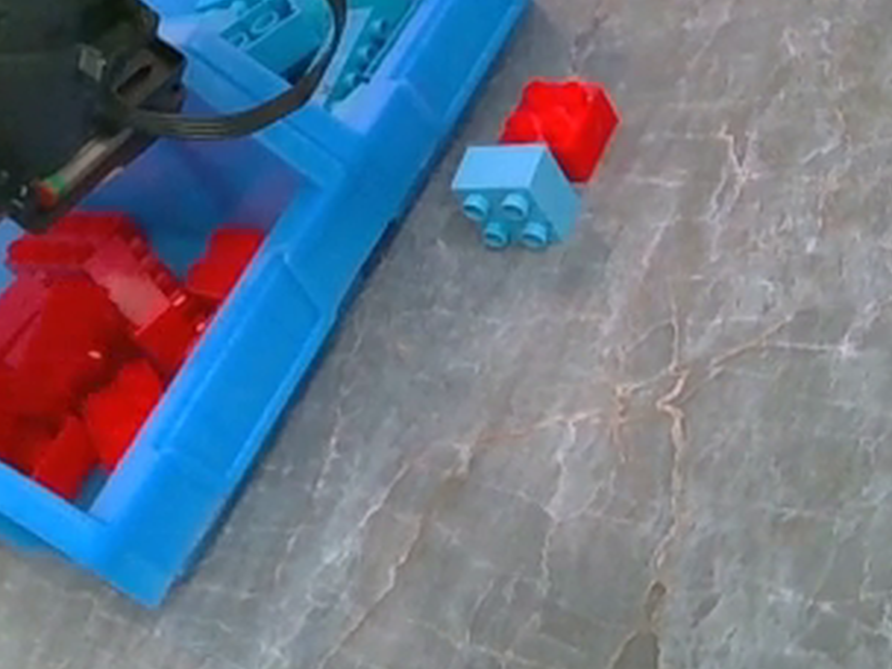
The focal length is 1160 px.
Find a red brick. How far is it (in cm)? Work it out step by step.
Position in the image: (558, 127)
Opposite edges: (521, 97), (608, 145)
Span in pixels = √((608 - 521)² + (145 - 97)²) = 99 px
Actual span ≈ 3.7 cm
Distance = focal length · actual span / span in pixels = 1160 · 3.7 / 99 = 43.4 cm
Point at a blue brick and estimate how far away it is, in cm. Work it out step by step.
Position in the image: (514, 198)
Opposite edges: (456, 196), (579, 196)
Span in pixels = 579 - 456 = 123 px
Actual span ≈ 4.4 cm
Distance = focal length · actual span / span in pixels = 1160 · 4.4 / 123 = 41.5 cm
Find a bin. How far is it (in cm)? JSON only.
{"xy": [271, 406], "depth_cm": 38.2}
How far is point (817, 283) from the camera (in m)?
0.34
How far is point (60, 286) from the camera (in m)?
0.45
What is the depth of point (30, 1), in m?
0.26
